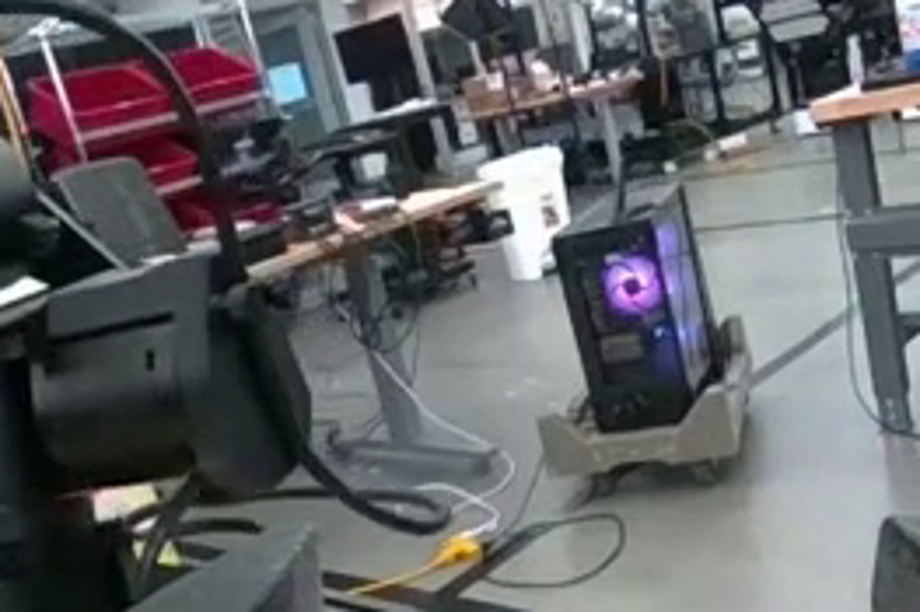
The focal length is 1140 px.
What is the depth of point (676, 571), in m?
2.247
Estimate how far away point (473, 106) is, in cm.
457.1
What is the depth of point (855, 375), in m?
2.998
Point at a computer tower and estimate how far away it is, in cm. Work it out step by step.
Position in the image: (631, 274)
Opposite edges: (619, 220), (665, 425)
Size in pixels = sqrt((665 - 619)**2 + (425 - 220)**2) = 210 px
Actual size ~ 47.8 cm
Depth = focal length * actual size / size in pixels = 1140 * 47.8 / 210 = 259.5 cm
